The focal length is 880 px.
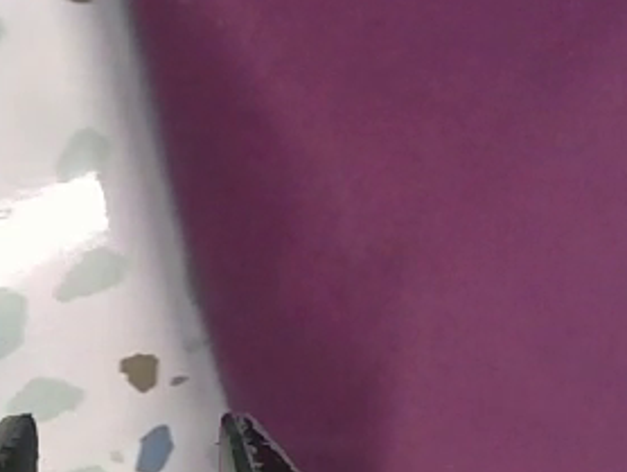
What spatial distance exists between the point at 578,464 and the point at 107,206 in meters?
0.163

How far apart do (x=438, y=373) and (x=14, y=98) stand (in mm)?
125

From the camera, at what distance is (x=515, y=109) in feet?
0.787

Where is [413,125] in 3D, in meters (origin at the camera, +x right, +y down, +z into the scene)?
(0.023, -0.026, 0.220)

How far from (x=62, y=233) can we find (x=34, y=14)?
0.054 meters

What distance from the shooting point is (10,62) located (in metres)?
0.201

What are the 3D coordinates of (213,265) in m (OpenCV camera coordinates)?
(-0.026, 0.007, 0.222)

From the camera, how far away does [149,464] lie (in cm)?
25.0

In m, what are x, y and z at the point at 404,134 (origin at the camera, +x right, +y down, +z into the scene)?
(0.021, -0.024, 0.218)

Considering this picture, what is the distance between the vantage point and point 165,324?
0.244 meters

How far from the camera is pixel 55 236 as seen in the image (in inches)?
8.54

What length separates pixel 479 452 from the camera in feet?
0.795

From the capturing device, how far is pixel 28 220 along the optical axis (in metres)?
0.211

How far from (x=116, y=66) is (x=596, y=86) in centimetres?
13.4

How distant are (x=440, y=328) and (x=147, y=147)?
0.088 m

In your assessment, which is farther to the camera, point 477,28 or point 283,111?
point 477,28

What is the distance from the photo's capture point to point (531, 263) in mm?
246

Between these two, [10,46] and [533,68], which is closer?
[10,46]

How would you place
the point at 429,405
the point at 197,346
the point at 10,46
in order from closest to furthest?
the point at 10,46, the point at 429,405, the point at 197,346

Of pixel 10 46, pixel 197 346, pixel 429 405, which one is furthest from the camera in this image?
pixel 197 346

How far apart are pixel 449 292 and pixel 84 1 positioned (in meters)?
0.115

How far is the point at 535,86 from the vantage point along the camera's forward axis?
245mm

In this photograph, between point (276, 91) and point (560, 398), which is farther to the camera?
point (560, 398)
